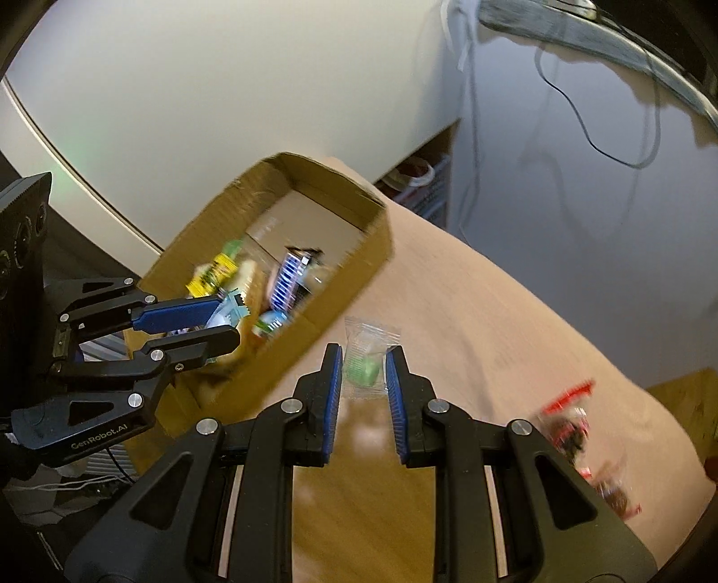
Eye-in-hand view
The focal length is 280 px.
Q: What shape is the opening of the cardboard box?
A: Rectangular
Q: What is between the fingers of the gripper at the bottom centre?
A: A small clear packet with something green inside
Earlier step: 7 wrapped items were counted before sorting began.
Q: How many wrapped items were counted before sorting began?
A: 7 wrapped items
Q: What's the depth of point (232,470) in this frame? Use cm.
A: 6.2 centimeters
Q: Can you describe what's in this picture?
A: Two black robotic grippers are working at a tan surface, with an open cardboard box of wrapped snacks on the left and a couple of red-edged clear packets on the right.
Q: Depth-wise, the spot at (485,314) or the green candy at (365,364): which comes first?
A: The green candy
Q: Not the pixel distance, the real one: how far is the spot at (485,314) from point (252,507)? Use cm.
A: 20.8 centimeters
